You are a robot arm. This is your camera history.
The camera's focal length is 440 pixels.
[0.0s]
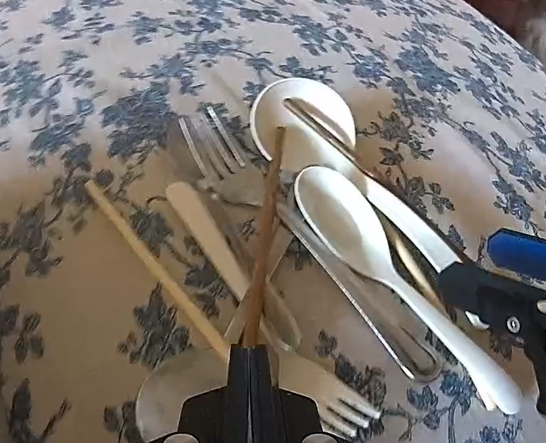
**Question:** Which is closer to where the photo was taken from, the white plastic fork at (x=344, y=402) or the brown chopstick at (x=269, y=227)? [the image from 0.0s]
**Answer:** The white plastic fork.

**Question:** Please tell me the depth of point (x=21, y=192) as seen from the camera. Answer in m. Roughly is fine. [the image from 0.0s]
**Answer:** Approx. 0.21 metres.

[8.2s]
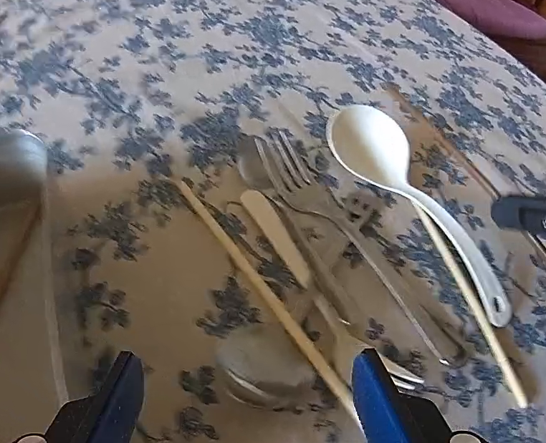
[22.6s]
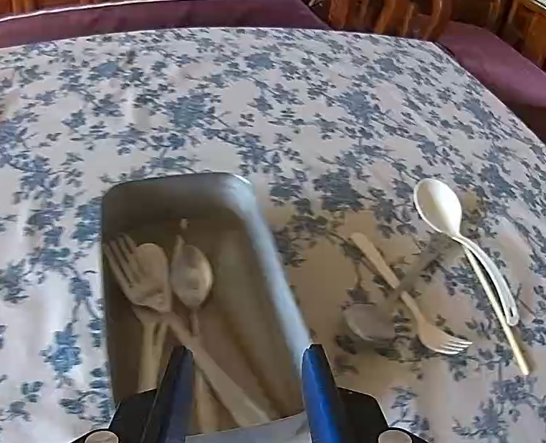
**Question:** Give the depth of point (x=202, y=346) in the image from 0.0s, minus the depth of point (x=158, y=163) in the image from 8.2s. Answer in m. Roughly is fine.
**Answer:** -0.10 metres.

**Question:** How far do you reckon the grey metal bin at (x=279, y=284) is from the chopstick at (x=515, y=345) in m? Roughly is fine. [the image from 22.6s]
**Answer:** Approx. 0.22 metres.

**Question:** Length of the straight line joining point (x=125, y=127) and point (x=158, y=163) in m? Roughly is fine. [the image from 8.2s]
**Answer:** Approx. 0.05 metres.

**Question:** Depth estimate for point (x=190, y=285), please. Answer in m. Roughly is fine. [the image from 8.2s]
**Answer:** Approx. 0.22 metres.

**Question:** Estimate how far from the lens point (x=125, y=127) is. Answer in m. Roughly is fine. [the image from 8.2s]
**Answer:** Approx. 0.31 metres.

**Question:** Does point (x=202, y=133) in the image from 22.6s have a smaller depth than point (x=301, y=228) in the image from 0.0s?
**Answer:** No.

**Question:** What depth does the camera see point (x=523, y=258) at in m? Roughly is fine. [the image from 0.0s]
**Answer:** Approx. 0.17 metres.

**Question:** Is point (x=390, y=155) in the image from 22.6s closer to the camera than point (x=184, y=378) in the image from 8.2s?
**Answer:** No.

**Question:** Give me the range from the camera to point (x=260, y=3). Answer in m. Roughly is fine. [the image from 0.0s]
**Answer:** Approx. 0.37 metres.

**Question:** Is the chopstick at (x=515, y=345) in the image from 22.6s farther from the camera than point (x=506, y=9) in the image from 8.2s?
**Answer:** No.

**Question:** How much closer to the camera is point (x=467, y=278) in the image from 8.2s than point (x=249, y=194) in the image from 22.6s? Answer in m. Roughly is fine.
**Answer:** 0.12 metres.

